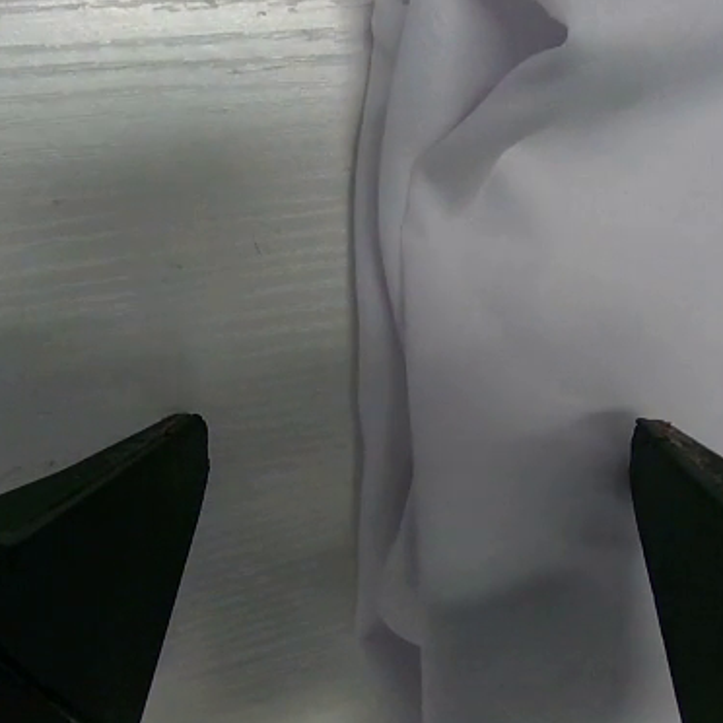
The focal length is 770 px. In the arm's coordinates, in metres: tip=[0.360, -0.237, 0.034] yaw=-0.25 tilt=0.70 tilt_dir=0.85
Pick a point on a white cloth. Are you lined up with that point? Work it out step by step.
White cloth: at (718, 162)
Going straight down, the gripper lands at: (412, 432)
Error right in the image ≈ 0.072 m
Error up in the image ≈ 0.051 m
Image right, in the arm's axes = (cos(yaw), sin(yaw)) = (cos(-0.25), sin(-0.25)) = (0.969, -0.247)
Image up, in the arm's axes = (-sin(yaw), cos(yaw)) = (0.247, 0.969)
Move = error right × image right + error up × image up = 0.072 × (0.969, -0.247) + 0.051 × (0.247, 0.969) = (0.082, 0.032) m
New position = tip + move = (0.360, -0.237) + (0.082, 0.032) = (0.442, -0.205) m
Distance to move = √(0.082² + 0.032²) = 0.088 m
Lined up (within 0.02 m)? 0.088 ≥ 0.02, so no
